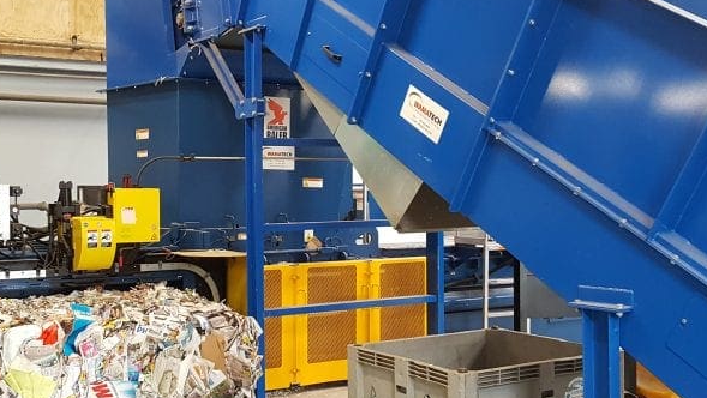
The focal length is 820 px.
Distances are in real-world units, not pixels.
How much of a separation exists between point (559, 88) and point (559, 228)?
498 millimetres

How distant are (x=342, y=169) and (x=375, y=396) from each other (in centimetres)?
275

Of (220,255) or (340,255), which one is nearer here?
(220,255)

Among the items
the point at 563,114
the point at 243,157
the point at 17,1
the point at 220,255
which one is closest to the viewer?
the point at 563,114

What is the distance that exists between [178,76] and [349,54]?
6.99 ft

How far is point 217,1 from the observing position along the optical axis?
5041 millimetres

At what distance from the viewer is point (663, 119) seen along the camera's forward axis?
2752mm

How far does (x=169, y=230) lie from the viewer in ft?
18.9

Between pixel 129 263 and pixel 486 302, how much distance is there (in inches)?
113

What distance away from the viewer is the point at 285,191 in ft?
20.7

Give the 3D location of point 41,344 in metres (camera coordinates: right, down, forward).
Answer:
(-1.48, 0.70, 3.76)

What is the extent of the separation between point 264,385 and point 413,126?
88.8 inches

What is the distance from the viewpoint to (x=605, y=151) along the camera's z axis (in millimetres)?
2904

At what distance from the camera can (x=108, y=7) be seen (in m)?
6.27

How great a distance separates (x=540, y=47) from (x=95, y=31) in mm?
6878

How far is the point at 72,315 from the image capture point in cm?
397

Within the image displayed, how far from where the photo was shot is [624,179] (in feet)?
9.35

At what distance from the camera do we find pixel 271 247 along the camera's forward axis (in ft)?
20.2

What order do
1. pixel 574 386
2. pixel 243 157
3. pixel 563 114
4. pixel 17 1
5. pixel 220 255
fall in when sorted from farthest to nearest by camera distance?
pixel 17 1
pixel 243 157
pixel 220 255
pixel 574 386
pixel 563 114

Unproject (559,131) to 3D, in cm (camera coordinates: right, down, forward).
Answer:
(72, -24, 304)

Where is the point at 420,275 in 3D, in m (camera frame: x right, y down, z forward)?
(0.51, 0.60, 6.51)

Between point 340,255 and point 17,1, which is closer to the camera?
point 340,255
